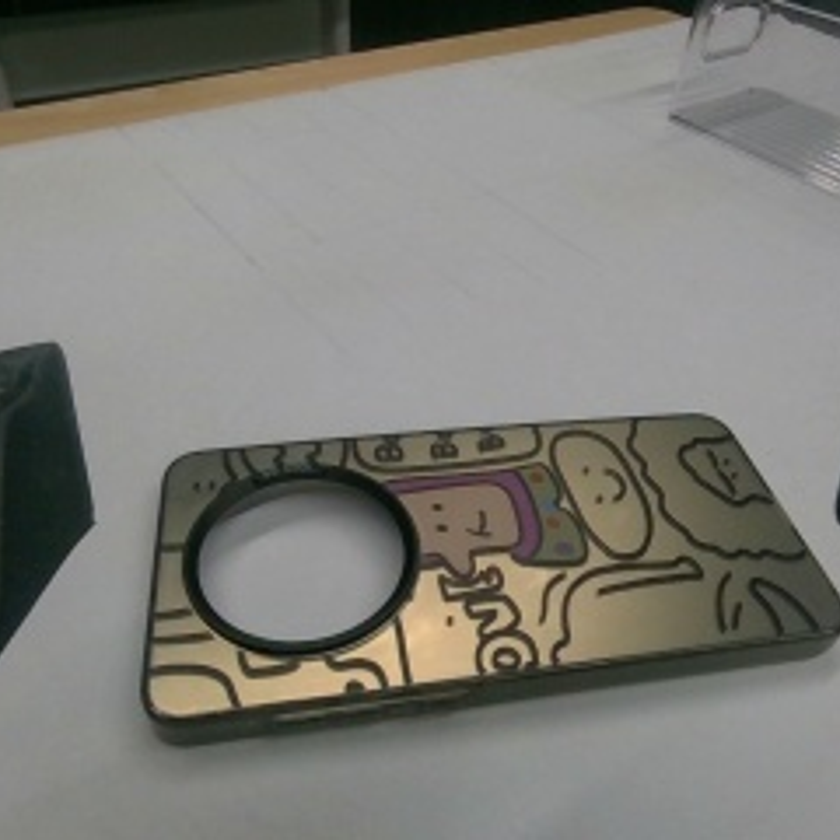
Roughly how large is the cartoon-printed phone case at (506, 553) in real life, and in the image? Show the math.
Actual size: about 16.4 cm
Edge pixels: (153, 603), (783, 514)
Size in the image = sqrt((783 - 153)^2 + (603 - 514)^2) = 636 px
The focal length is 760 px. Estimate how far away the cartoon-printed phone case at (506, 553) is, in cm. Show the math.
Depth = focal length * actual size / size in the image = 760 * 16.4 / 636 = 19.6 cm
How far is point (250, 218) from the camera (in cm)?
32.9
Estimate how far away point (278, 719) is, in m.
0.162
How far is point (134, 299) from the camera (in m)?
0.280
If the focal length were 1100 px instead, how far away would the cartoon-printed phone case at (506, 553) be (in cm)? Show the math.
Depth = focal length * actual size / size in the image = 1100 * 16.4 / 636 = 28.4 cm
